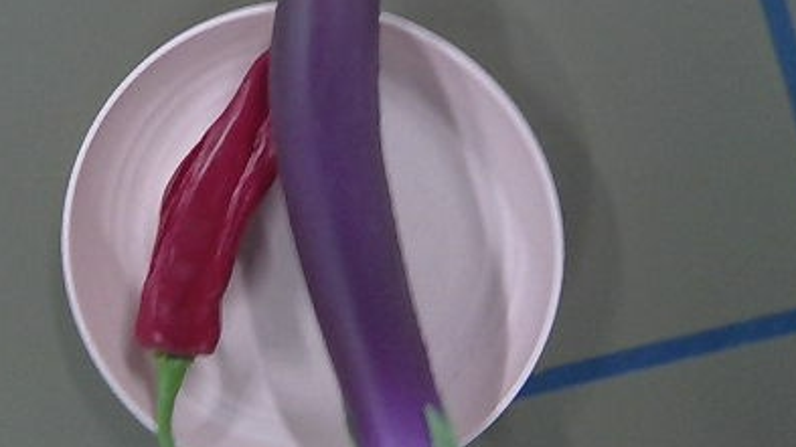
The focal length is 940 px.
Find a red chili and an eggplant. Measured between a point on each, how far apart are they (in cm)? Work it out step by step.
Red chili: at (219, 181), depth ≈ 37.6 cm
Eggplant: at (325, 77), depth ≈ 32.8 cm
Gap in the image plane ≈ 5.7 cm
Depth gap = 37.6 − 32.8 = 4.8 cm
Total distance = √(gap in the image plane² + depth gap²) = √(5.7² + 4.8²) = 7.5 cm
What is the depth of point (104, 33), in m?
0.411
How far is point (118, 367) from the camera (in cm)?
38.8
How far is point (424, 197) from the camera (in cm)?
39.3
